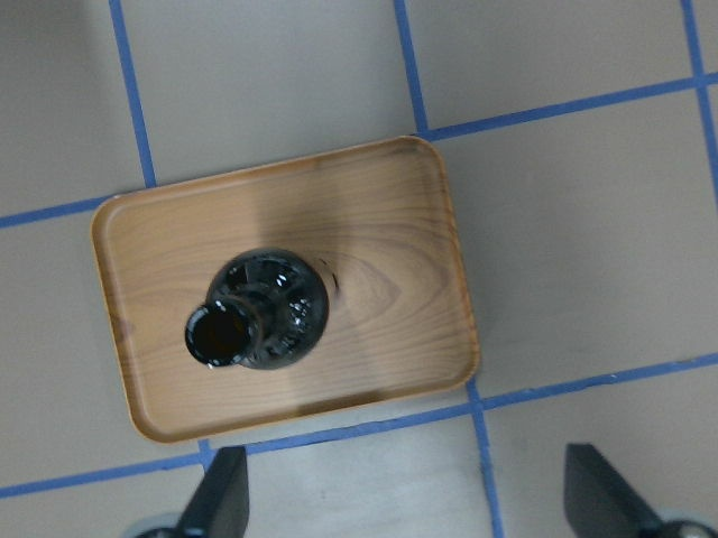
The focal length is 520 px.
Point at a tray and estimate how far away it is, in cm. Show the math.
Position in the image: (362, 207)
Edge pixels: (111, 325), (460, 255)
Size in the image = √((460 - 111)² + (325 - 255)²) = 356 px
True size ≈ 31.2 cm
Depth = focal length × true size / size in the image = 520 × 31.2 / 356 = 45.6 cm
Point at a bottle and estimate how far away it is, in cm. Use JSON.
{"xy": [228, 335], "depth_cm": 23.4}
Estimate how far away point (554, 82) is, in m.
0.451
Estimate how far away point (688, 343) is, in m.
0.458
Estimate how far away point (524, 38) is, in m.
0.450
